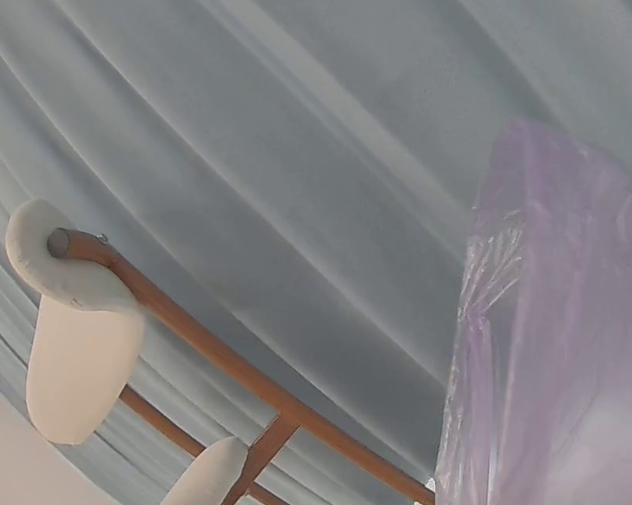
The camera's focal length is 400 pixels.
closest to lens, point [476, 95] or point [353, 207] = point [476, 95]
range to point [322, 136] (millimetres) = 516
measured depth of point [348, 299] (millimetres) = 511
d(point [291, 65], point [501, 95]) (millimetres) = 213
